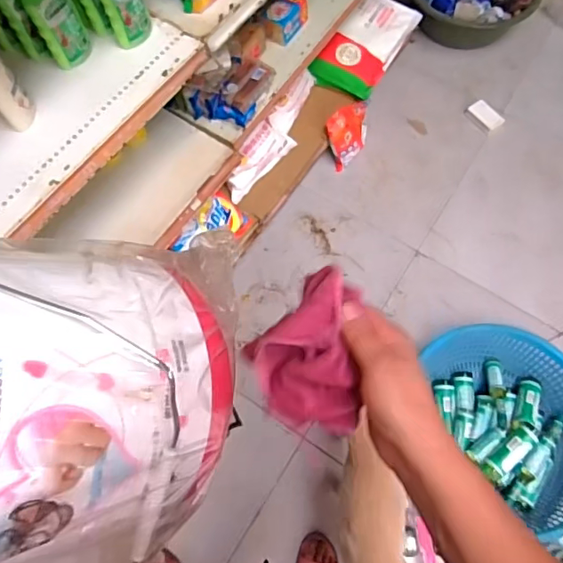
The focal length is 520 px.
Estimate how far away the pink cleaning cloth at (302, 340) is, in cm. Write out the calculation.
Endpoints: (331, 265), (331, 432)
Physical span: about 13.4 cm
Span in pixels = 432 - 265 = 167 px
Depth = focal length * physical span / span in pixels = 520 * 13.4 / 167 = 41.7 cm
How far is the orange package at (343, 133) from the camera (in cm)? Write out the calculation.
Endpoints: (342, 106), (342, 171)
Physical span: about 20.0 cm
Span in pixels = 171 - 106 = 65 px
Depth = focal length * physical span / span in pixels = 520 * 20.0 / 65 = 160.0 cm
